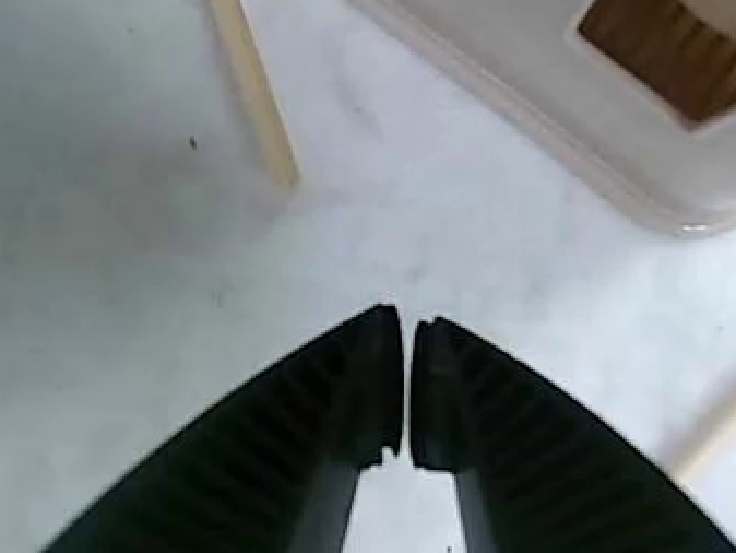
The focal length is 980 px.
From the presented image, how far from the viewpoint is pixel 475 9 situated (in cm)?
15.7

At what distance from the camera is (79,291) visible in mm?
196

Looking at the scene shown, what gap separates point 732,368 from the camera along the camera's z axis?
0.191 meters

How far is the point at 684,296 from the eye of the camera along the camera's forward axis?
19.2cm

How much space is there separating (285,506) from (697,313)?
119mm

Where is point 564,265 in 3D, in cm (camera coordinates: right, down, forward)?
(3.9, -0.2, 19.4)

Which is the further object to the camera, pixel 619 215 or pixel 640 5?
pixel 619 215

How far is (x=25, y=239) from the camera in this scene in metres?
0.197

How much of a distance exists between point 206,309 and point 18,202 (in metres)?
0.041

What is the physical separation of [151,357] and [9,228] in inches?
1.45

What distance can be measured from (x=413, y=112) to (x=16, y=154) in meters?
0.077

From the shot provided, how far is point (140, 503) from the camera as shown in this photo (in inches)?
3.94

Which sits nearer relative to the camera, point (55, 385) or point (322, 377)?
point (322, 377)

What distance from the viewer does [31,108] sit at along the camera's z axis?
0.198 metres

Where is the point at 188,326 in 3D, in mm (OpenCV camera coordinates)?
(-34, 10, 195)

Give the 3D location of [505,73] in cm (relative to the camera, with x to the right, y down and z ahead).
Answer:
(2.5, -3.8, 18.0)

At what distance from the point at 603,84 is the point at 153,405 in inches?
4.15

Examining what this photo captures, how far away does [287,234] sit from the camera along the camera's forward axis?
195 millimetres

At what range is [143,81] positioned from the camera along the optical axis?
0.649 ft

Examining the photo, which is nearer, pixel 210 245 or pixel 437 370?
pixel 437 370

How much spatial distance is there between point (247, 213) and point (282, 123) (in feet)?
0.063
